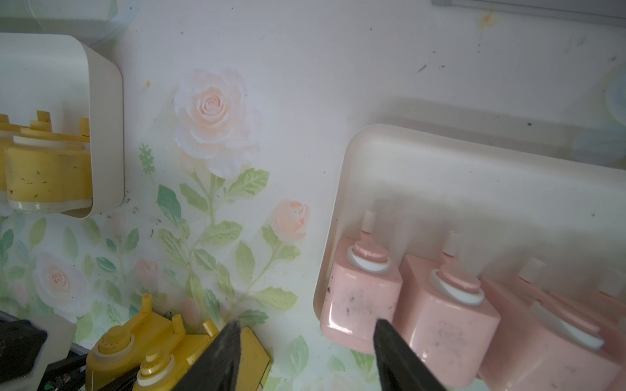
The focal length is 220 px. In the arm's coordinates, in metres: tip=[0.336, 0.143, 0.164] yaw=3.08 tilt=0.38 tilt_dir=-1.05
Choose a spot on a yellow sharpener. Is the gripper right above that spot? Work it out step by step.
Yellow sharpener: at (118, 353)
Where the gripper would land: (336, 237)
Gap right in the picture ≈ -0.229 m
Gap up in the picture ≈ -0.122 m
Picture right, in the arm's axes = (cos(yaw), sin(yaw)) = (cos(3.08), sin(3.08)) = (-0.998, 0.062)
Picture up, in the arm's axes = (-sin(yaw), cos(yaw)) = (-0.062, -0.998)
Move = gap right × picture right + gap up × picture up = -0.229 × (-0.998, 0.062) + (-0.122) × (-0.062, -0.998) = (0.236, 0.108) m
New position = tip + move = (0.336, 0.143) + (0.236, 0.108) = (0.572, 0.251) m
Length of the move = √(0.236² + 0.108²) = 0.260 m
Lined up (within 0.02 m)? 0.260 ≥ 0.02, so no
